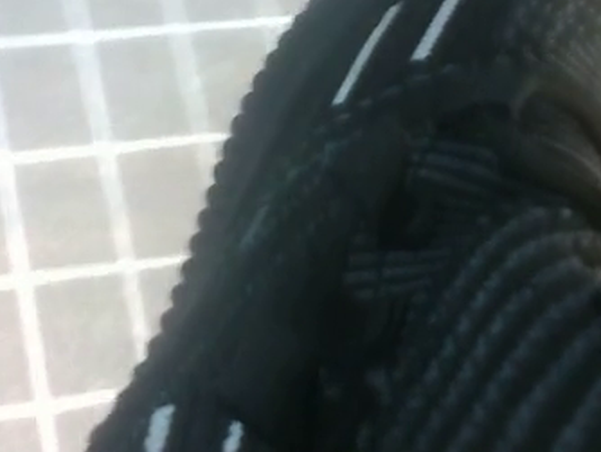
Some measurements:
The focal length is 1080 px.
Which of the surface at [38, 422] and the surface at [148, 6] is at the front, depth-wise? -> Looks like the surface at [38, 422].
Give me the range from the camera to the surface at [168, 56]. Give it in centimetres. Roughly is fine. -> Close to 44 centimetres.
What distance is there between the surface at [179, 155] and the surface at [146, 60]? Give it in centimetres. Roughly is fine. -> About 4 centimetres.
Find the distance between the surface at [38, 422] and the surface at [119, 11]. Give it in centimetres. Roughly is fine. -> Around 17 centimetres.
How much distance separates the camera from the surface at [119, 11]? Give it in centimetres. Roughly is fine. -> Maybe 44 centimetres.
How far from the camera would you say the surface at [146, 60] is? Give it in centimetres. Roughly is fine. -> Somewhere near 44 centimetres.
